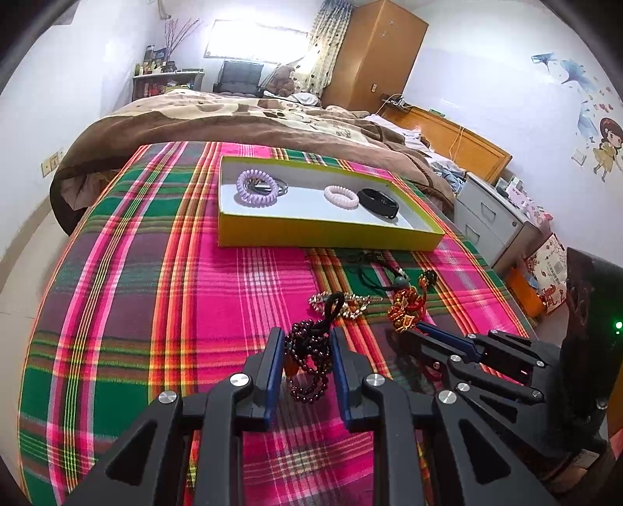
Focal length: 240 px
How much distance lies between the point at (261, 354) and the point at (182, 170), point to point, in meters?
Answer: 0.31 m
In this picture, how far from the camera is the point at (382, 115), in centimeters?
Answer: 198 cm
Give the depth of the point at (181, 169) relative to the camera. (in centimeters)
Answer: 28 cm
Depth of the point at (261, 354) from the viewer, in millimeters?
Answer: 93 mm
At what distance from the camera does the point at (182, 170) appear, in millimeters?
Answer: 285 mm
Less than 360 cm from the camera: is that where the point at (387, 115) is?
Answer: yes
